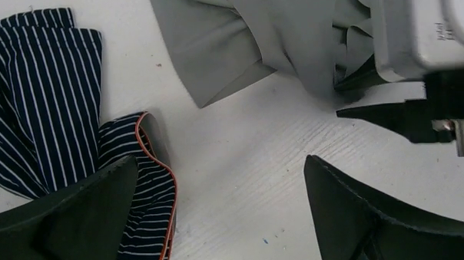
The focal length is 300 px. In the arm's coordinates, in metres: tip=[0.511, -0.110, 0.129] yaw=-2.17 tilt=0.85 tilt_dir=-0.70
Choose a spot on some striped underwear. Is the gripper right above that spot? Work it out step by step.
Striped underwear: at (42, 100)
Spot straight below the gripper: (212, 139)
Error right in the image ≈ -0.126 m
Error up in the image ≈ 0.032 m
Image right, in the arm's axes = (cos(yaw), sin(yaw)) = (cos(-2.17), sin(-2.17)) = (-0.564, -0.826)
Image up, in the arm's axes = (-sin(yaw), cos(yaw)) = (0.826, -0.564)
Move = error right × image right + error up × image up = -0.126 × (-0.564, -0.826) + 0.032 × (0.826, -0.564) = (0.097, 0.086) m
Goal = tip + move = (0.511, -0.110) + (0.097, 0.086) = (0.608, -0.024) m
Length of the move = √(0.097² + 0.086²) = 0.130 m
Lined up (within 0.02 m)? 0.130 ≥ 0.02, so no
